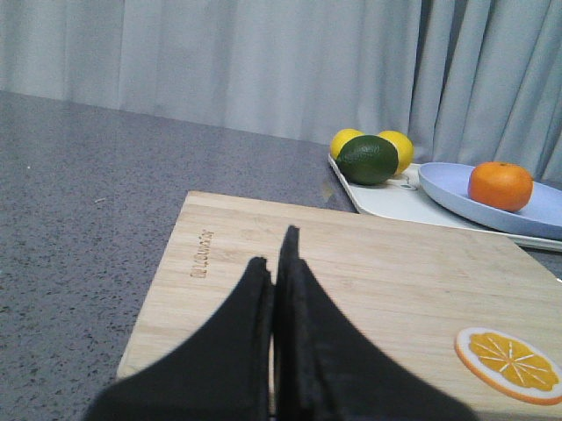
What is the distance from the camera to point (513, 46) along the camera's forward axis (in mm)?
759

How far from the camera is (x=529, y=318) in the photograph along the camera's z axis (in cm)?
30.0

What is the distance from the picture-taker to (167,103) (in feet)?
2.49

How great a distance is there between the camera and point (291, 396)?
7.4 centimetres

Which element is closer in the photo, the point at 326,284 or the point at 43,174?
the point at 326,284

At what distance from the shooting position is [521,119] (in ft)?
2.64

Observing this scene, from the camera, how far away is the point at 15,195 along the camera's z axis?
0.38 meters

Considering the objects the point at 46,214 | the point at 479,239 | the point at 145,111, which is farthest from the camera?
the point at 145,111

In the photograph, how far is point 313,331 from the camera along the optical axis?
0.251 ft

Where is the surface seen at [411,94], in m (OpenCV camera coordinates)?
(0.229, -0.171, 0.764)

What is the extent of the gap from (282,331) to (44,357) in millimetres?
174

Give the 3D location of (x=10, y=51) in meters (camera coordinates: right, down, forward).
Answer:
(-0.445, -0.229, 0.710)

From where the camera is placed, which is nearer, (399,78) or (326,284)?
(326,284)

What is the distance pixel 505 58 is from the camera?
0.77 m

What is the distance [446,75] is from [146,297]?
2.303 feet

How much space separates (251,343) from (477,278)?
319 millimetres

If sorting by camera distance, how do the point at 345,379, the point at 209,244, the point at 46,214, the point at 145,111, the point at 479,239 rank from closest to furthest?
the point at 345,379
the point at 209,244
the point at 46,214
the point at 479,239
the point at 145,111

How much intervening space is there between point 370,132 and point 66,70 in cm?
53.8

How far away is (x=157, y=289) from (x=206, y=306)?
0.03m

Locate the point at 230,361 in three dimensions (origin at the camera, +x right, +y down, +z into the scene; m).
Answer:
(-0.008, 0.026, 0.066)

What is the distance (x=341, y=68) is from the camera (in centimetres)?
75.2

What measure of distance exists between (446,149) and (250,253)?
0.62 meters

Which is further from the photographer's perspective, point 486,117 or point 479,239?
point 486,117
